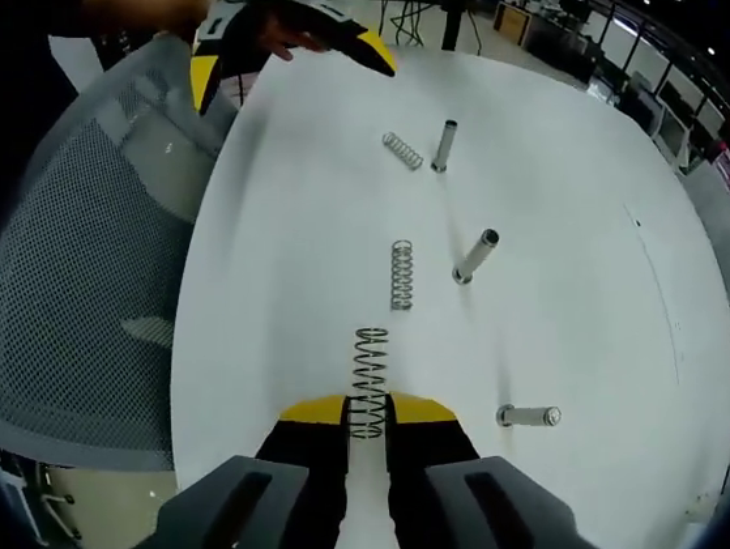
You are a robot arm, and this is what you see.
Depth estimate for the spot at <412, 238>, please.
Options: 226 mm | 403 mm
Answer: 226 mm
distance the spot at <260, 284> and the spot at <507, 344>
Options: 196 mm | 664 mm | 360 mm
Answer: 196 mm
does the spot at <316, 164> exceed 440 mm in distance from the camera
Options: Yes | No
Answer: No
